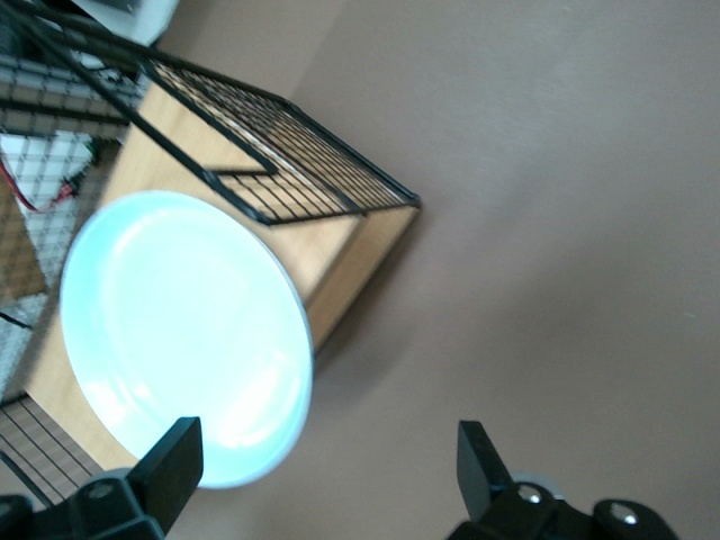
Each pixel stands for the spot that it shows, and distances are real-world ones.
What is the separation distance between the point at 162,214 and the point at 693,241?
0.369 meters

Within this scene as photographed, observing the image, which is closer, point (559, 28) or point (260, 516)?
point (559, 28)

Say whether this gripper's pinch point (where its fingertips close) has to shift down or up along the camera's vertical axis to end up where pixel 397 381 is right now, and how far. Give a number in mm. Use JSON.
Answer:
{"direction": "down", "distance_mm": 47}

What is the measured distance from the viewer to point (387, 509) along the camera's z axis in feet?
1.492

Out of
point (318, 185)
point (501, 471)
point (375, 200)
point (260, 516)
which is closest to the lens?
point (501, 471)

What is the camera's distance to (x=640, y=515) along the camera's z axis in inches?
3.70

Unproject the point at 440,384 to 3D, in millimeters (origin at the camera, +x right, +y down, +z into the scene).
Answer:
(73, 106, 409)

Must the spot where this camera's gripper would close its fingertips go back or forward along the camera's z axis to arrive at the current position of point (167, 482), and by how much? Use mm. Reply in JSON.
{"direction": "back", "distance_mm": 42}

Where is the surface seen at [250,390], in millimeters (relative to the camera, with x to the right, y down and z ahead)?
(-70, 74, 271)

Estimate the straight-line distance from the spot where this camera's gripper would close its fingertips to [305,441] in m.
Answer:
0.341

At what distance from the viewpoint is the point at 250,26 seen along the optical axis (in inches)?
15.90

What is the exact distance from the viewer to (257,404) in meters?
0.270

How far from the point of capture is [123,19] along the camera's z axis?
16.69 inches

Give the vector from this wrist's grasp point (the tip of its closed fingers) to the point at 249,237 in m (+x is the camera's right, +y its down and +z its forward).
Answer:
(-0.051, -0.078, 0.074)

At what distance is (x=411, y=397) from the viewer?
16.60 inches

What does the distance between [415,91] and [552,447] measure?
0.332 metres

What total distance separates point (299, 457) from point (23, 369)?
1.437 ft

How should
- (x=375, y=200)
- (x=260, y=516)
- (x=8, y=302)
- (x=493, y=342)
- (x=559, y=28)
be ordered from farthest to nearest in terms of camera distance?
(x=8, y=302), (x=260, y=516), (x=493, y=342), (x=559, y=28), (x=375, y=200)

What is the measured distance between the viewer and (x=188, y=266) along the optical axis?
267mm

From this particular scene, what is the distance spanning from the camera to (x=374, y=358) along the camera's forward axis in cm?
42.7

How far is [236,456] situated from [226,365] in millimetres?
58

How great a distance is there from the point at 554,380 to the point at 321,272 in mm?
243

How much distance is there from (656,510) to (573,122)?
1.076 feet

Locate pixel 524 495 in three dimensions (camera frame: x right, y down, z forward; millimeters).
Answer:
(39, 54, 103)

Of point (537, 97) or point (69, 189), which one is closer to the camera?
point (537, 97)

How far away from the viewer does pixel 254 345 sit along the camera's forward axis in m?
0.263

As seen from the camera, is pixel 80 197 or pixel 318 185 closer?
pixel 318 185
